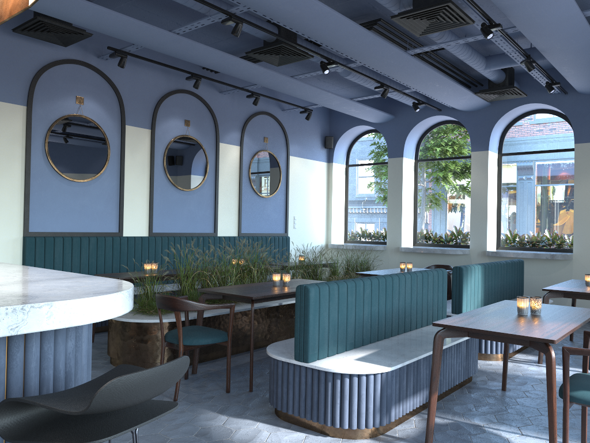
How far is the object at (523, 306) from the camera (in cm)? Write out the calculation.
Endpoints: (522, 296), (522, 315)
Real span: about 13.4 cm
Span in pixels = 315 - 296 = 19 px
Focal length: about 510 px
Distance = focal length * real span / span in pixels = 510 * 13.4 / 19 = 359.7 cm
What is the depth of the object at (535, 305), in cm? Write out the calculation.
Endpoints: (535, 296), (535, 314)
Real span: about 12.8 cm
Span in pixels = 314 - 296 = 18 px
Distance = focal length * real span / span in pixels = 510 * 12.8 / 18 = 362.7 cm
